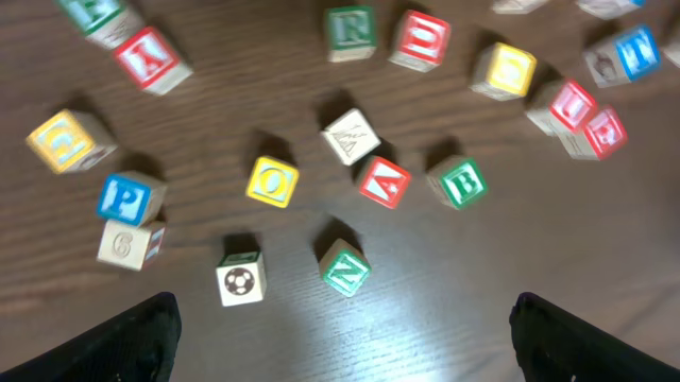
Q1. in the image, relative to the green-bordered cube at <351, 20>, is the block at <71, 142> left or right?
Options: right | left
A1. left

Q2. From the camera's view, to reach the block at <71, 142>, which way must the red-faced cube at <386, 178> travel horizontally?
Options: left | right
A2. left

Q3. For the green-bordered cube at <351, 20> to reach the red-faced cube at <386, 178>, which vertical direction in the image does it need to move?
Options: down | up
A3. down

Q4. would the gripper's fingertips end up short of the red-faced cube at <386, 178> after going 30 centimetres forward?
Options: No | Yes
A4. No

